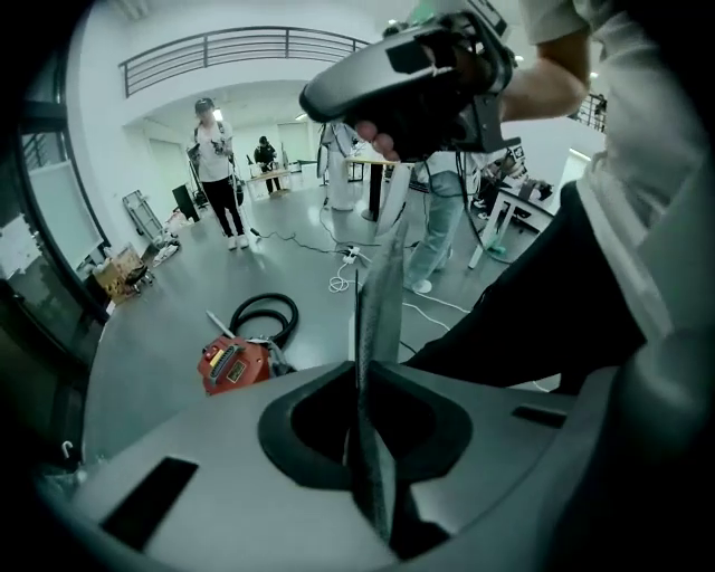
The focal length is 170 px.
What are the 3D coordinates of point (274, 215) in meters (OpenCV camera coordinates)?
(-1.369, -1.105, 2.465)

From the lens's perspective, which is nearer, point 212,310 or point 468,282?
point 212,310

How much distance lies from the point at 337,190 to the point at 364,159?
75.1 cm

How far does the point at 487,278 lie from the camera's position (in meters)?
1.404

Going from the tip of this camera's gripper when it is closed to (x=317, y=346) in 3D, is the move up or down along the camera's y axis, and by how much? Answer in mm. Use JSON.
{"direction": "down", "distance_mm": 321}

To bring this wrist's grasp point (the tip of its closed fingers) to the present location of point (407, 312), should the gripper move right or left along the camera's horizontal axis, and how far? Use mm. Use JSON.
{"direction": "right", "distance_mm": 323}

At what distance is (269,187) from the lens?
3.735 m

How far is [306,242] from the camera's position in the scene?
5.840ft

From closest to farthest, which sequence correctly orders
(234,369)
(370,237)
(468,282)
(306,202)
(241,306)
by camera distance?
(234,369) → (241,306) → (468,282) → (370,237) → (306,202)

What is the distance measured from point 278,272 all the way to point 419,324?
4.025 feet

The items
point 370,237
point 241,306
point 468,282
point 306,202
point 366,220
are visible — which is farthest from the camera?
point 306,202

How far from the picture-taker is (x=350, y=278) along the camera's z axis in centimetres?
135.5

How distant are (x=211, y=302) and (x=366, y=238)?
1622 millimetres

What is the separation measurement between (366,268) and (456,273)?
32.96 inches

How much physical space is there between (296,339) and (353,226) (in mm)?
1566

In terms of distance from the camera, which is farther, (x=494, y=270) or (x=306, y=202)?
(x=306, y=202)

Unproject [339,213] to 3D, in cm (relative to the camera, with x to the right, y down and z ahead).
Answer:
(-29.0, -102.4, 238.3)

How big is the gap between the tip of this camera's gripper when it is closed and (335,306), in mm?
1062

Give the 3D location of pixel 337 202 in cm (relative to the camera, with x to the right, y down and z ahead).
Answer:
(-31.6, -122.3, 241.4)

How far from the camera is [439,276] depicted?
1398 millimetres

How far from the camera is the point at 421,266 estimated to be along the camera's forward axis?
3.887 ft

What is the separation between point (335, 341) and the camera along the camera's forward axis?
96.3 centimetres

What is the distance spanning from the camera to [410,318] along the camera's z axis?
1077 mm

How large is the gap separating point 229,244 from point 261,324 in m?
1.355

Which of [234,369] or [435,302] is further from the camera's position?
[435,302]

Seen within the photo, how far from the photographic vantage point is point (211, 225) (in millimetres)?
2370

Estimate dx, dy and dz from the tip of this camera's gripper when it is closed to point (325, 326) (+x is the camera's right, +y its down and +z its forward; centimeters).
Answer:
(-21.7, 22.4, 92.7)
